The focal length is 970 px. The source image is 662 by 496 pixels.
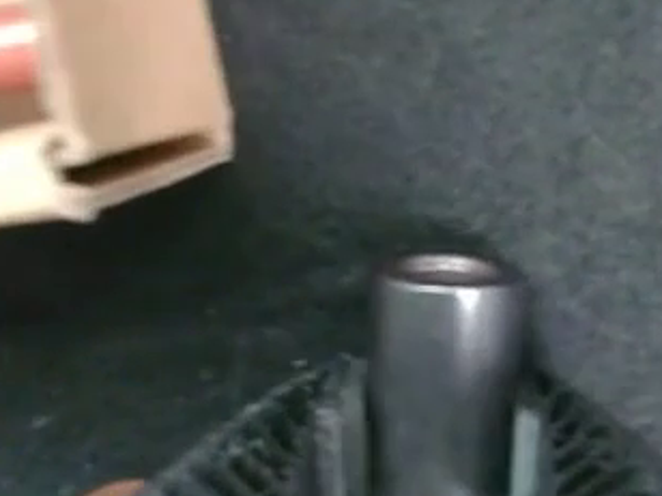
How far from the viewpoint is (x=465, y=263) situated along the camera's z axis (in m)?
0.119

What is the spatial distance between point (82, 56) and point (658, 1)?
0.211 feet

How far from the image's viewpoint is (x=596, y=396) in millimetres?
122

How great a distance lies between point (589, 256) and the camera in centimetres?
11.8

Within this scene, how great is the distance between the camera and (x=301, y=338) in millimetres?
132

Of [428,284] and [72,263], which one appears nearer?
[428,284]

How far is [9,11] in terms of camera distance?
0.122m

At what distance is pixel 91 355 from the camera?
14.2 cm

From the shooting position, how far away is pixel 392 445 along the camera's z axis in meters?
0.117

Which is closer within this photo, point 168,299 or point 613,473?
point 613,473

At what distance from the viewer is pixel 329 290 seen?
13.0 centimetres

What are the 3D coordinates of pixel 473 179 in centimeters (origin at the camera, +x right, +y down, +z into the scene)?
(1.8, -0.9, 12.1)

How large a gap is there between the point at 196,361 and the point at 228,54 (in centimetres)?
4.2

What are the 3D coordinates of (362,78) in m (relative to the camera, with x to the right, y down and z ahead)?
(0.004, -0.021, 0.123)

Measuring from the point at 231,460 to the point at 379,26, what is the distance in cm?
5.5

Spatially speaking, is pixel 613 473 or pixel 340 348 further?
pixel 340 348

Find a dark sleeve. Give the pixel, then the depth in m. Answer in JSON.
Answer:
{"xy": [441, 443], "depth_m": 0.115}

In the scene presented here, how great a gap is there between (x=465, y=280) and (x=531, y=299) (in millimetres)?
13
